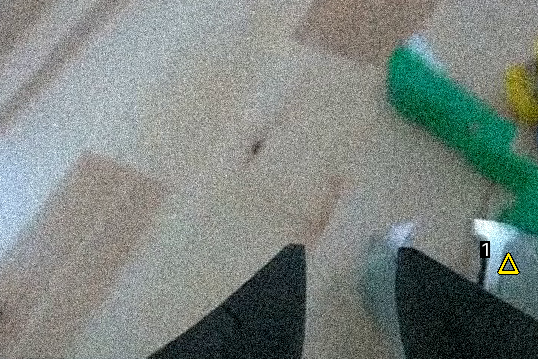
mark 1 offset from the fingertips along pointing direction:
0.8 centimetres
